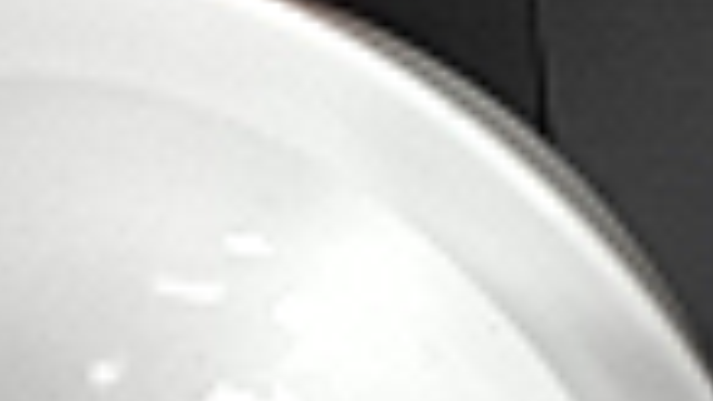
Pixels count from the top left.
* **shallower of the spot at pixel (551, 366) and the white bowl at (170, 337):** spot at pixel (551, 366)
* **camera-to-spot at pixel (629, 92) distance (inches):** 16.4
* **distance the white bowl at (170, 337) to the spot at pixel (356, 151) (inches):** 2.1
